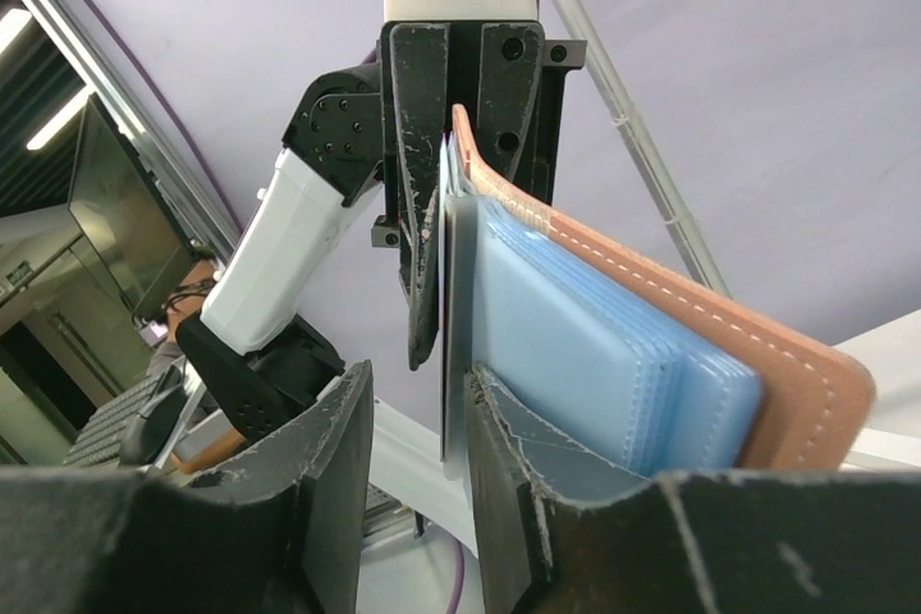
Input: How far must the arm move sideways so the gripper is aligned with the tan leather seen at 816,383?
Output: I'd say 60 mm to the right.
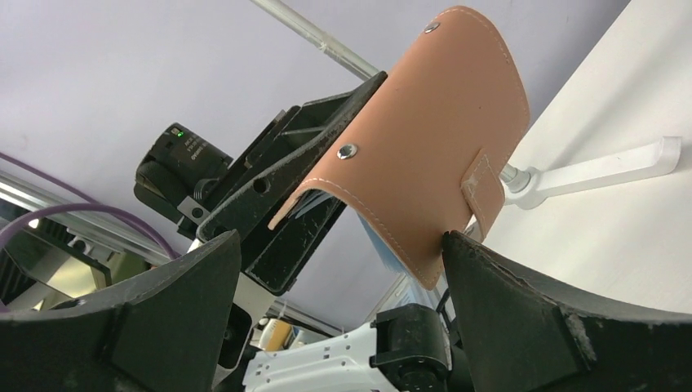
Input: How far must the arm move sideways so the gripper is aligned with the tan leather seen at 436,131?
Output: I'd say 36 mm to the right.
